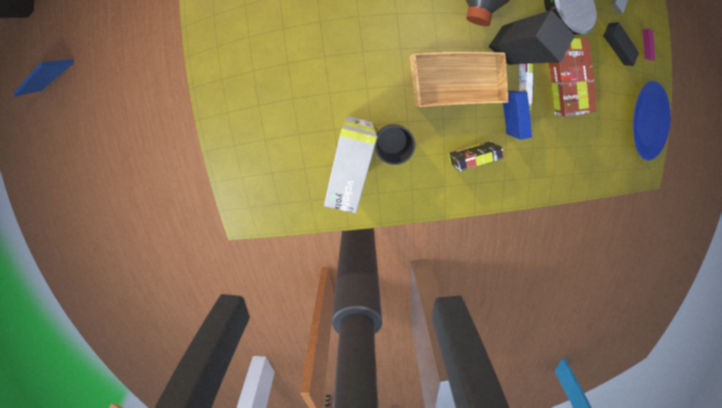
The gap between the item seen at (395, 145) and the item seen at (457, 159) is 5 centimetres.
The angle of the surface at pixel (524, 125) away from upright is 90 degrees.
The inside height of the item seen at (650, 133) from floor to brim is 1 centimetre.
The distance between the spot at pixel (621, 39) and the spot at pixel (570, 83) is 16 centimetres.
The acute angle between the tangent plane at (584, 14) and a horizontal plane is 0 degrees.
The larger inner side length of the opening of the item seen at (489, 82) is 11 centimetres.
